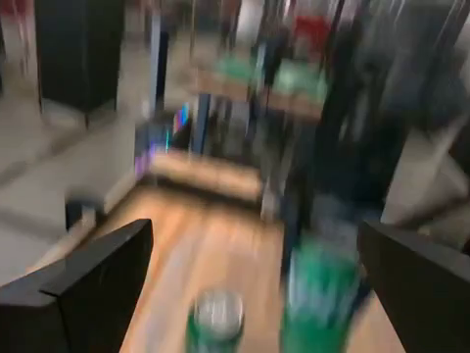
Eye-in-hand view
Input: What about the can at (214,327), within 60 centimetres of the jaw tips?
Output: Yes
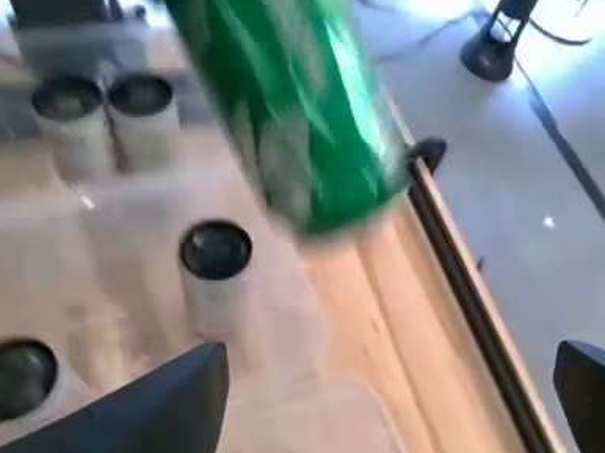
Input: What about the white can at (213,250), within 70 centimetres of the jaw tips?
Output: Yes
